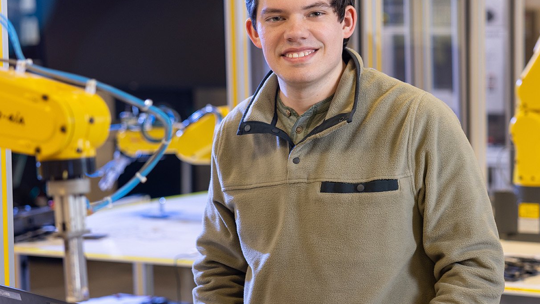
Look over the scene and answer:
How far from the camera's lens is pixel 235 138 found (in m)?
1.64

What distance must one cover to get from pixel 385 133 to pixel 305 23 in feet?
0.76

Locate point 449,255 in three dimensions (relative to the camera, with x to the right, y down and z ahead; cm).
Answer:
(30, 17, 143)

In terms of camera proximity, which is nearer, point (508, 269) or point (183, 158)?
point (508, 269)

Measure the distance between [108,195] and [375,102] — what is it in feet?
14.3

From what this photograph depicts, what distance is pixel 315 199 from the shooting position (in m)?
1.48

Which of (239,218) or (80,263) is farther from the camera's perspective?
(239,218)

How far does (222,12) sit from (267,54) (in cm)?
392

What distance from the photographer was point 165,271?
586 centimetres

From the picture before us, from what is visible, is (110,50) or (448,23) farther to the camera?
(110,50)

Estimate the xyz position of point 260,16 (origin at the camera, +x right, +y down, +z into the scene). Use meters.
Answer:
(-0.02, -0.23, 1.52)

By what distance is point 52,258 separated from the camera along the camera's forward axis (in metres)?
5.22

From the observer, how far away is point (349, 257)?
145 cm

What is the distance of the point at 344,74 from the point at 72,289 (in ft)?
2.30

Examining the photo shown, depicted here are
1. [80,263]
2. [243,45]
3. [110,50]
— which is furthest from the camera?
[110,50]

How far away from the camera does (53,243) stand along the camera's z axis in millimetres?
3225

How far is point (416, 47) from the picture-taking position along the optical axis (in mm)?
3433

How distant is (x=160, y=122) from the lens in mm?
3169

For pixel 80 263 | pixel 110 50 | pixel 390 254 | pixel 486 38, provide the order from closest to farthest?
pixel 80 263, pixel 390 254, pixel 486 38, pixel 110 50

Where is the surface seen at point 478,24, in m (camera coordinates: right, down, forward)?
(0.83, -0.51, 3.42)

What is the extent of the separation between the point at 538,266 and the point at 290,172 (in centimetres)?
139

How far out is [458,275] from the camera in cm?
144

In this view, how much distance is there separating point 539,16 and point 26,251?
14.0 ft
